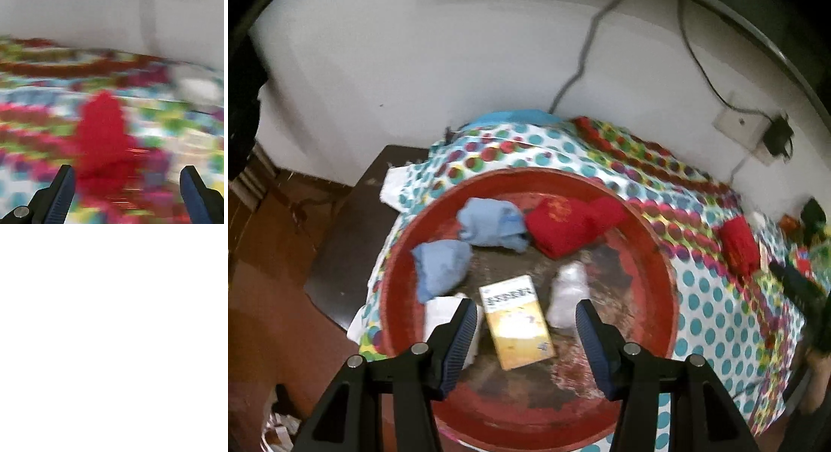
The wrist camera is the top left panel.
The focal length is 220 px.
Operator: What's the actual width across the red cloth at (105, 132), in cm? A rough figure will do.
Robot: 5 cm
